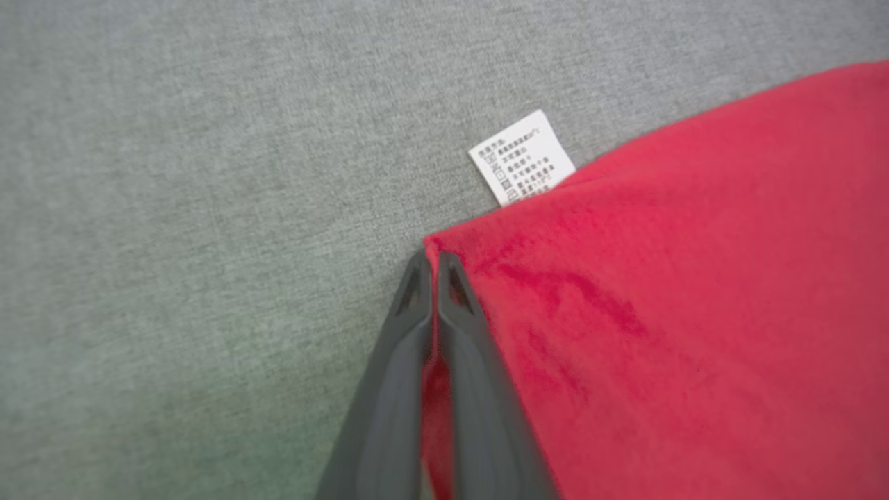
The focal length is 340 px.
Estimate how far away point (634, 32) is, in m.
0.108
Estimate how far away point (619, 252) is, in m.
0.100
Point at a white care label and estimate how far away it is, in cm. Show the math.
Location: (523, 162)
Opposite edges: (487, 182), (557, 141)
Size in the image = √((557 − 487)² + (182 − 141)²) = 81 px
True size ≈ 2.5 cm
Depth = focal length × true size / size in the image = 340 × 2.5 / 81 = 10.5 cm
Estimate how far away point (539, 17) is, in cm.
10.6
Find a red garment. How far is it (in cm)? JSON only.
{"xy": [680, 280], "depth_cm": 10.0}
